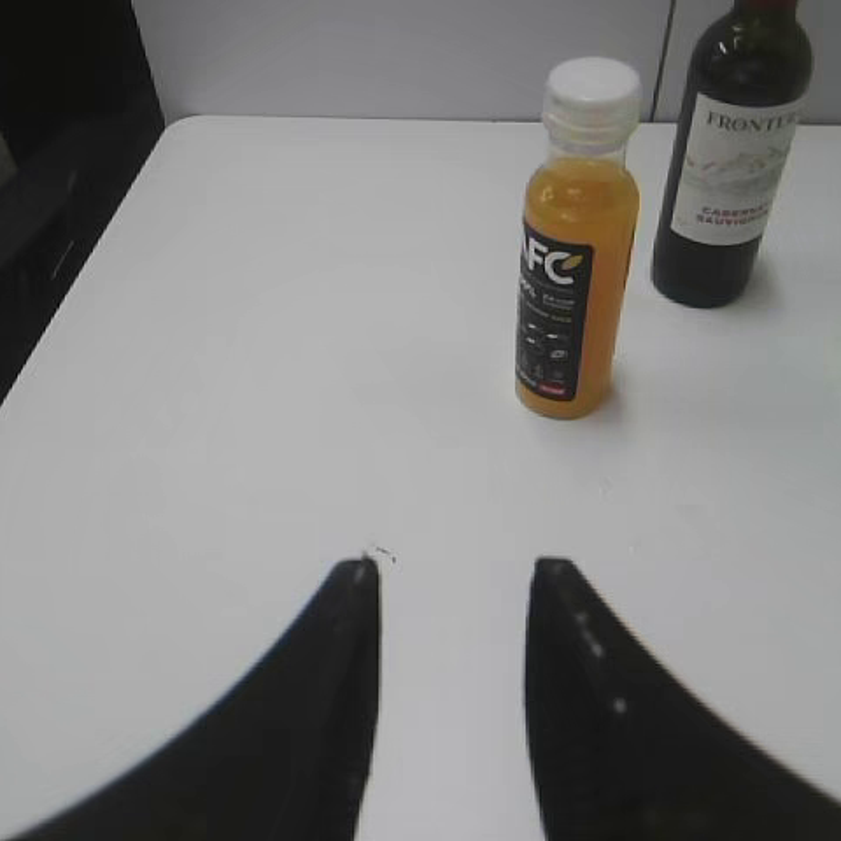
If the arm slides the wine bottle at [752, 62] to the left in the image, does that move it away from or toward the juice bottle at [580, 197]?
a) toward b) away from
a
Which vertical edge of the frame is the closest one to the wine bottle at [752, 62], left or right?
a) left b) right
b
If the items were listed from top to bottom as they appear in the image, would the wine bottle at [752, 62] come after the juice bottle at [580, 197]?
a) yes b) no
b
